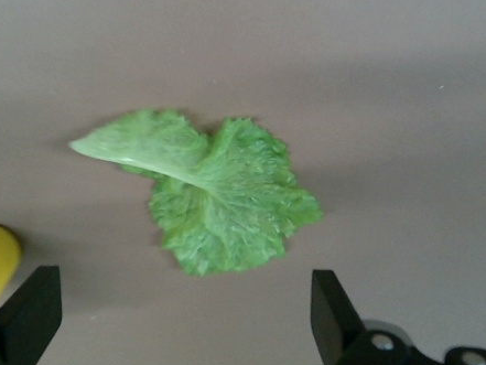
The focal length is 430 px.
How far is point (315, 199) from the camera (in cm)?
29.6
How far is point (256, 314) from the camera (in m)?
0.34
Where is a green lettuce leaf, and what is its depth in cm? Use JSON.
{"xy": [228, 201], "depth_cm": 29.3}
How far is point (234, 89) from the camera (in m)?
0.29
